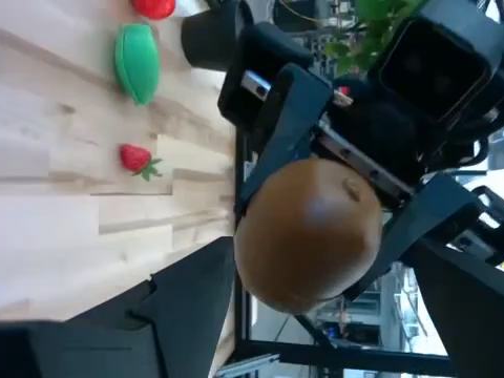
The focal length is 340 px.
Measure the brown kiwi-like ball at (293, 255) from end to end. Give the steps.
Actual span ≈ 5.9 cm
Edge pixels: (260, 300), (355, 173)
Apparent span = √((355 - 260)² + (300 - 173)²) = 159 px
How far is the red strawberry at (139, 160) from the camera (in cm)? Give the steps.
Actual span ≈ 3.2 cm
Edge pixels: (134, 173), (145, 149)
Apparent span = √((145 - 134)² + (173 - 149)²) = 26 px
Depth = focal length × actual span / apparent span = 340 × 3.2 / 26 = 41.8 cm
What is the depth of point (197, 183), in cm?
60.4
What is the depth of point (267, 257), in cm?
11.8
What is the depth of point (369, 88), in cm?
19.2
